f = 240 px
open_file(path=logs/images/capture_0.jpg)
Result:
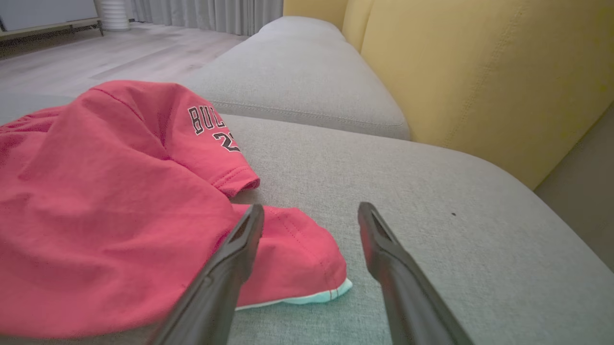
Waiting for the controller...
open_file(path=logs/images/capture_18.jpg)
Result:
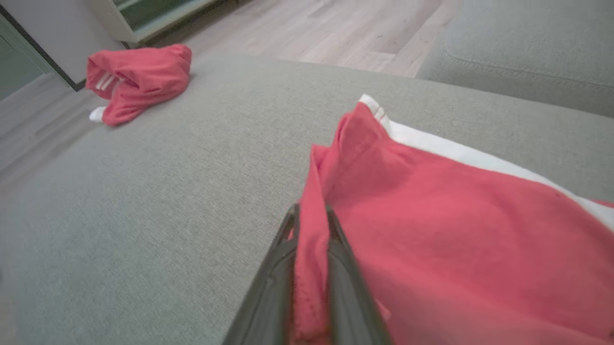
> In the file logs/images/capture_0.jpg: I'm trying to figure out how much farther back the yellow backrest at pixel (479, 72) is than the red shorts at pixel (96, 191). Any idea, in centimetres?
28.6 centimeters
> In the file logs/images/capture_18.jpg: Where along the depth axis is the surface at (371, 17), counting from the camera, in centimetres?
128.4 centimeters
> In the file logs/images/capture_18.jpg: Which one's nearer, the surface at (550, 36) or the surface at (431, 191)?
the surface at (431, 191)
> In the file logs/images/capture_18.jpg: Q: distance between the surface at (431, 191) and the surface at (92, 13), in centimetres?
231.5 centimeters
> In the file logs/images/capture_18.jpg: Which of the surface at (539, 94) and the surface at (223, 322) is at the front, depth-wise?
the surface at (223, 322)
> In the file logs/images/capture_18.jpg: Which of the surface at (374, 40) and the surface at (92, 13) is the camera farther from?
the surface at (92, 13)
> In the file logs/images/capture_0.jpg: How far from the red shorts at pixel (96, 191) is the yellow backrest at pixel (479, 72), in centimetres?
55.8 centimeters
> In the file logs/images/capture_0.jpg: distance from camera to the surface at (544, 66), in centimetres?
37.4 centimeters
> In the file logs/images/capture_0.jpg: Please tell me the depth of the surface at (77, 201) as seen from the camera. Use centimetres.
12.7 centimeters
